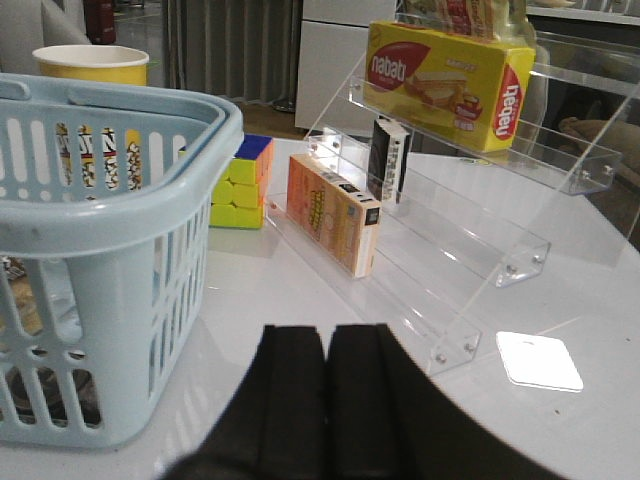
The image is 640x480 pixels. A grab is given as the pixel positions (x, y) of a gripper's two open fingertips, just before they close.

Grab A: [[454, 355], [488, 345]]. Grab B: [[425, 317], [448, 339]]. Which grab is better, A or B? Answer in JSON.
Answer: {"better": "A", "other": "misses"}

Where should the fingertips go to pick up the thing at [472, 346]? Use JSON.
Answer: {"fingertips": [[460, 339], [486, 363]]}

